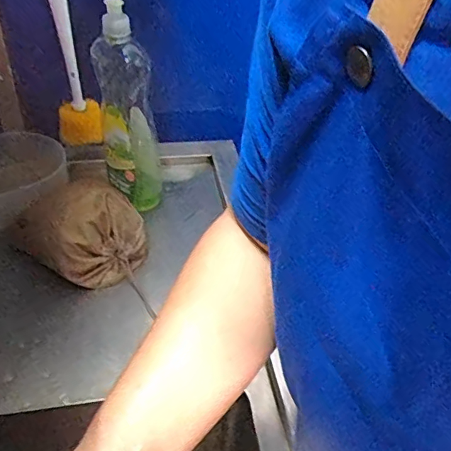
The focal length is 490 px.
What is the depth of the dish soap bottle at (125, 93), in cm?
64.4
